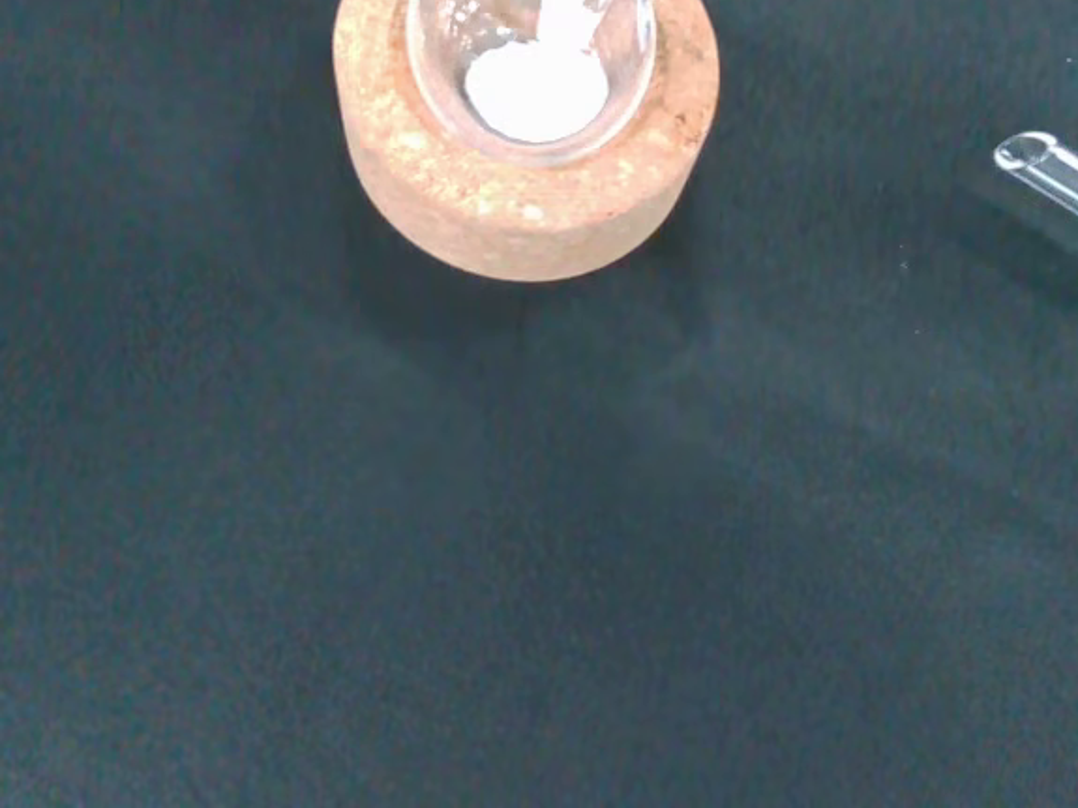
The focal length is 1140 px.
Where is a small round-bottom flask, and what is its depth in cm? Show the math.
Location: (531, 19)
Edge pixels: (407, 36), (655, 36)
Apparent size = 655 - 407 = 248 px
Physical size ~ 5.0 cm
Depth = focal length * physical size / apparent size = 1140 * 5.0 / 248 = 23.0 cm
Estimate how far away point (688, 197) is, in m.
0.263
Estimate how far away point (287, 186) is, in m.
0.248
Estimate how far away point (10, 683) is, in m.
0.208
